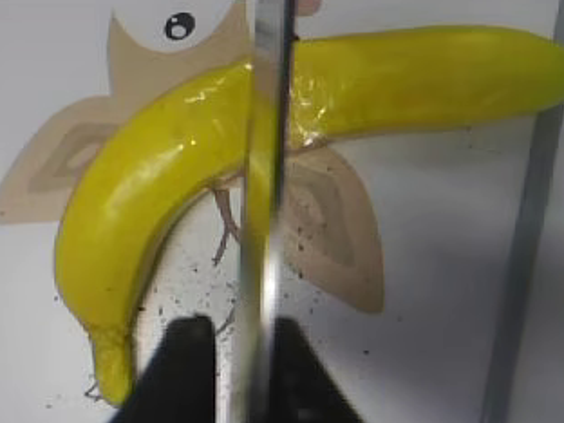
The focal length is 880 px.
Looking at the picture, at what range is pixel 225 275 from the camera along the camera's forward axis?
305 millimetres

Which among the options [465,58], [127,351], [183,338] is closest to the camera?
[183,338]

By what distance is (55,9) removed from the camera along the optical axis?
317mm

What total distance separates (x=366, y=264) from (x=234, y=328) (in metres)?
0.049

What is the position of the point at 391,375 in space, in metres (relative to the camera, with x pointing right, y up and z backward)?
(0.036, -0.053, -0.300)

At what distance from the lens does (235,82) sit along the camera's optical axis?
277 mm

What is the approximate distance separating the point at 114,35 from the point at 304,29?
6.9 cm

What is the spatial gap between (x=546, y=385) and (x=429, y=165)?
8.0cm

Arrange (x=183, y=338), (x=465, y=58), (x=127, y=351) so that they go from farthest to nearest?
1. (x=127, y=351)
2. (x=465, y=58)
3. (x=183, y=338)

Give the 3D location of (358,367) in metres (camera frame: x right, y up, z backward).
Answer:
(0.025, -0.051, -0.301)

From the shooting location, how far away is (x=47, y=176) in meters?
0.313

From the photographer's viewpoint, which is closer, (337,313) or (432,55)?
(432,55)

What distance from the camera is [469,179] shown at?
30.3 cm

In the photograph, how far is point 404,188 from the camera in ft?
0.997

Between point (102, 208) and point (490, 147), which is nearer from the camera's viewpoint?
point (102, 208)

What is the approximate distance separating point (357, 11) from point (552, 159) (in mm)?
82

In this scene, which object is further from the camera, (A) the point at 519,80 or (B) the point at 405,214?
(B) the point at 405,214

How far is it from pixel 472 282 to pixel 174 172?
105 millimetres

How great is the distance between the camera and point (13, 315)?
1.021 ft

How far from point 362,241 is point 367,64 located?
0.063 meters

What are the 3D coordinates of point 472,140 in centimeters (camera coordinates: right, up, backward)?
(6.4, 2.4, -30.4)

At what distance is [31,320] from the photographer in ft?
1.019

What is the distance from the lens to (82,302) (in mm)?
285
